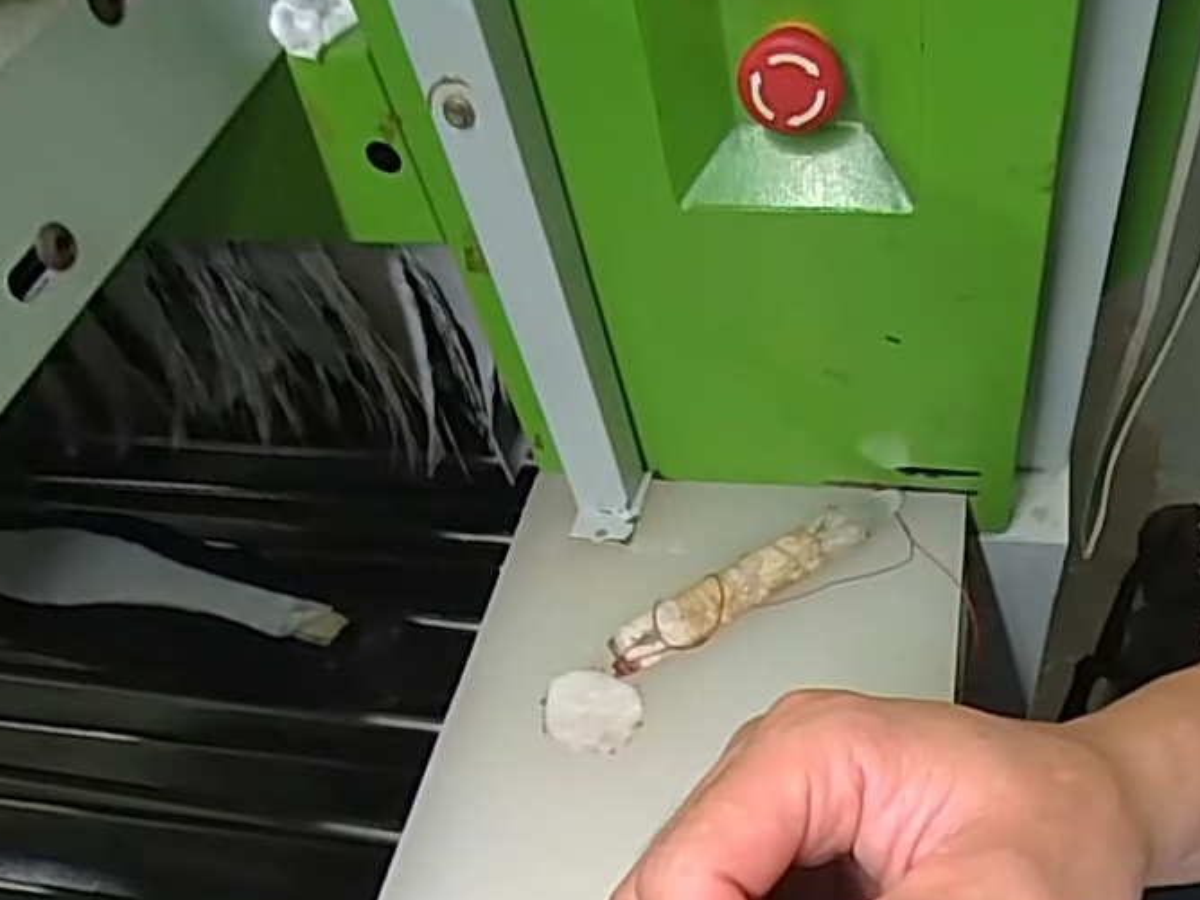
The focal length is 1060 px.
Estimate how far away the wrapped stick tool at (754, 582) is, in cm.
52.6
